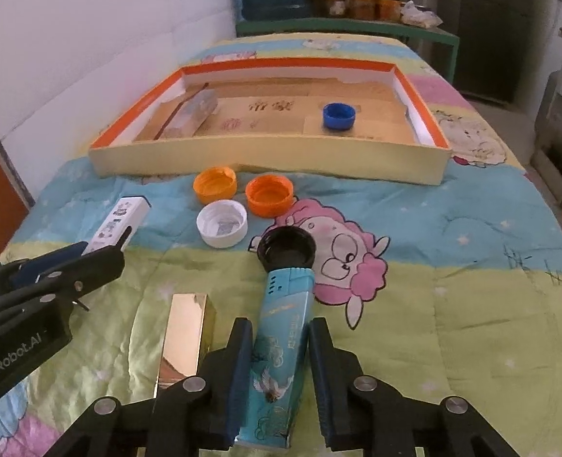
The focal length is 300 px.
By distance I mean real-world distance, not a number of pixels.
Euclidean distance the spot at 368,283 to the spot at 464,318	58mm.
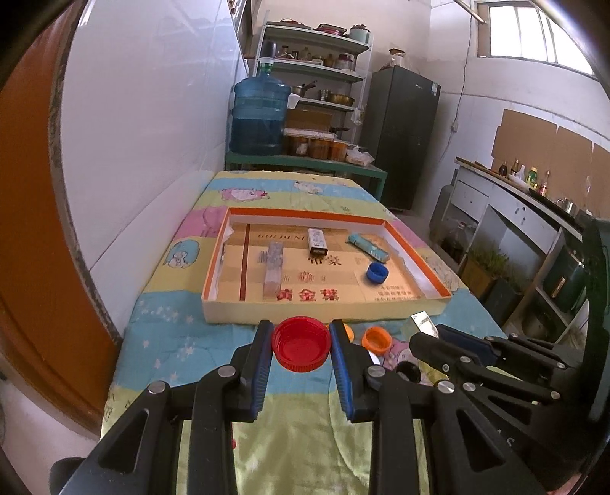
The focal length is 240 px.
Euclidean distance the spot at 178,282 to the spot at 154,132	208mm.
